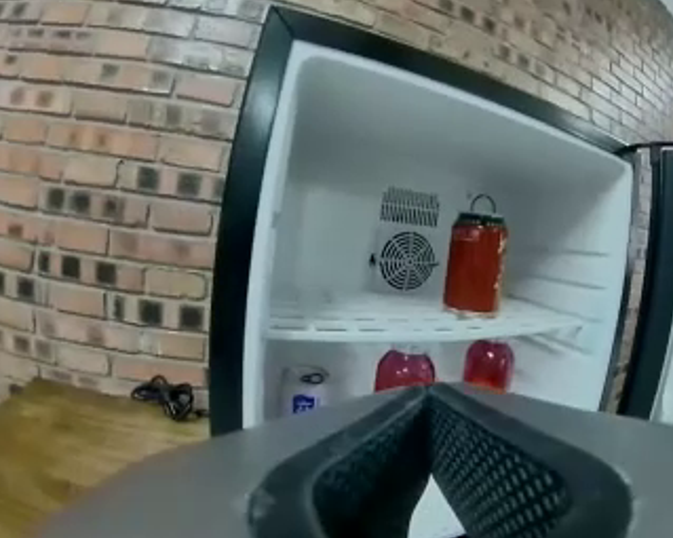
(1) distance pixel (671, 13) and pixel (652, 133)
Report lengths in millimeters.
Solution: Roughly 946 millimeters
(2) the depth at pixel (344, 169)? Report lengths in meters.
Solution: Roughly 0.397 meters
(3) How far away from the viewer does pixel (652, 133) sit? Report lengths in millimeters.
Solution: Roughly 810 millimeters
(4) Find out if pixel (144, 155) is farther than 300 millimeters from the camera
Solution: Yes
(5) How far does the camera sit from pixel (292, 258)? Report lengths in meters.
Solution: Roughly 0.405 meters
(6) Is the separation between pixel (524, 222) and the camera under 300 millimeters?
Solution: No
